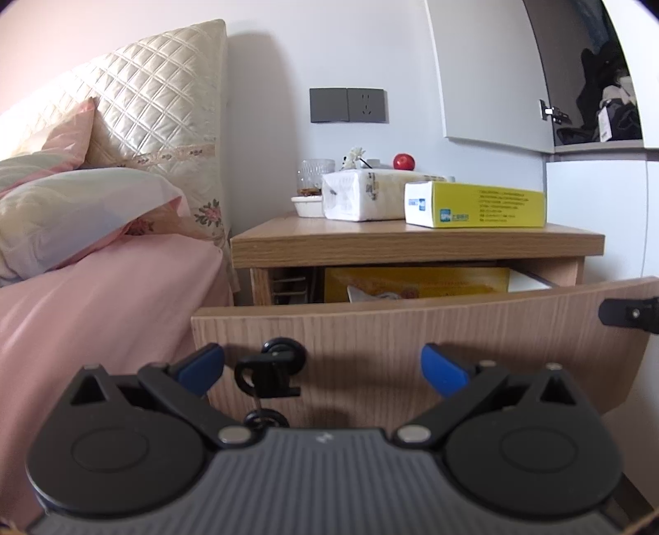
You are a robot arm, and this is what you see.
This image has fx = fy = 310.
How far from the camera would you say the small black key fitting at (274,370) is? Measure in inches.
It's about 5.2 inches away.

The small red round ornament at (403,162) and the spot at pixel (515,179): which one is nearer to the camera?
The small red round ornament at (403,162), it seems.

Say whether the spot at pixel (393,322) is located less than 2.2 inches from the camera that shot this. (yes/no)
no

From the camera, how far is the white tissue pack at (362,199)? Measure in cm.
Depth: 30.3 centimetres.

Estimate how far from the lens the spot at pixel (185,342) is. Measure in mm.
Depth: 296 millimetres.

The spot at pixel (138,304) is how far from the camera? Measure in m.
I'd estimate 0.243 metres.

